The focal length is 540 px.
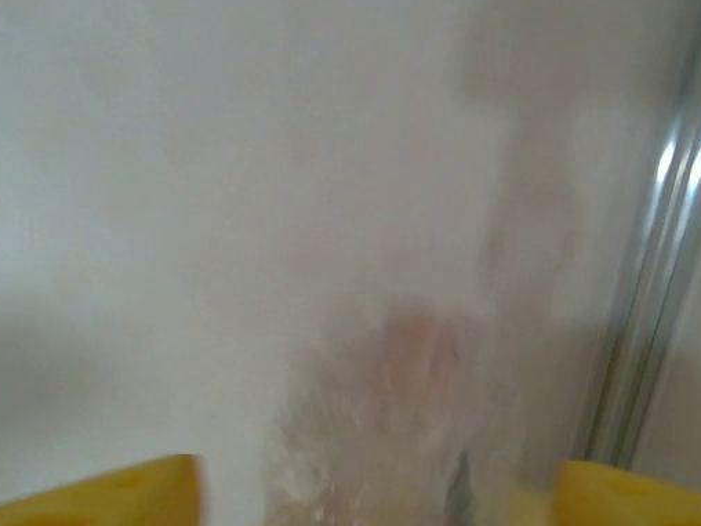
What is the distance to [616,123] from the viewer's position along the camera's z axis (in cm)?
34.5

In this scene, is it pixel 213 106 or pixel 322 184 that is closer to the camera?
pixel 213 106

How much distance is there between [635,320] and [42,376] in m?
0.405

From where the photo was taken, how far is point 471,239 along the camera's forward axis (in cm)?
35.5

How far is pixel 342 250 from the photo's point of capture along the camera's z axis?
0.337m

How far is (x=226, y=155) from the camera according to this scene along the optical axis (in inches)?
11.66

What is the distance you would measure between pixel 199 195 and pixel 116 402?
0.478 feet

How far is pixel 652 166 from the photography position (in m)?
0.363

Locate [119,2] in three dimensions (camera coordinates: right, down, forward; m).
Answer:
(-0.105, -0.119, 0.254)

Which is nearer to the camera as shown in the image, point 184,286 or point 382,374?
point 184,286

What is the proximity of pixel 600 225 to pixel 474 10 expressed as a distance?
17.6cm

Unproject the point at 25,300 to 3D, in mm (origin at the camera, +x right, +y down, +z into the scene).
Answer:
(-179, 21, 306)

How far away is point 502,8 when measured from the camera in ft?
0.975

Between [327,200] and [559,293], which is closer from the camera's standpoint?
[327,200]

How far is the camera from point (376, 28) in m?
0.286

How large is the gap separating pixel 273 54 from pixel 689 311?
1.085ft

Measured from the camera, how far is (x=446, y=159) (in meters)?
0.328

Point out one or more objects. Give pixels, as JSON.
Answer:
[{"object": "blurred clear bottle", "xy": [391, 410]}]
